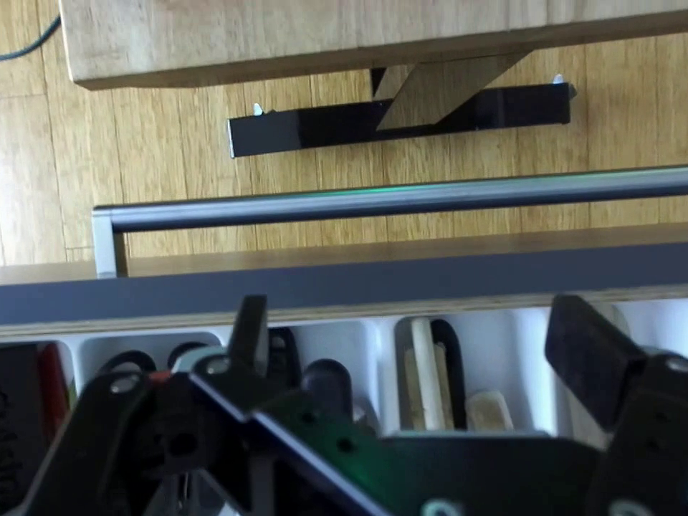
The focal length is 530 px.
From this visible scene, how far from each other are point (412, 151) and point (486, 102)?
16.6 centimetres

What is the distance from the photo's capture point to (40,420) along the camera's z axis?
12.51 inches

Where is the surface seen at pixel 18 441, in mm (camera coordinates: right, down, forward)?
(-203, 114, 314)

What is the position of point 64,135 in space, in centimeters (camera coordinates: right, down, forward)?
(-58.2, -25.5, 105.8)

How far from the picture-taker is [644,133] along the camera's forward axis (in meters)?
1.097

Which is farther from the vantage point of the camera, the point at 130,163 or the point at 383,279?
the point at 130,163

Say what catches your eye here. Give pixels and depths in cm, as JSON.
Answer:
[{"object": "white tray", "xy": [498, 345], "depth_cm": 34.2}]

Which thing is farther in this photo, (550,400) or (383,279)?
(550,400)

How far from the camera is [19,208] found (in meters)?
1.068

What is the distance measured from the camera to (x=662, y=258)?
0.805ft

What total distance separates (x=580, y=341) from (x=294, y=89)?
0.993 metres

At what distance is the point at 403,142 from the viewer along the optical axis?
3.539ft

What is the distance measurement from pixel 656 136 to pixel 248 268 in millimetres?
1109

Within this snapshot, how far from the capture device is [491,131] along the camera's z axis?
3.550ft

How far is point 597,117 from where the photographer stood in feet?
3.578

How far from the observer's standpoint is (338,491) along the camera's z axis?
7.7 cm

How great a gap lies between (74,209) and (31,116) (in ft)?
0.694

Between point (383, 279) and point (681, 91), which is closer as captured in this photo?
point (383, 279)
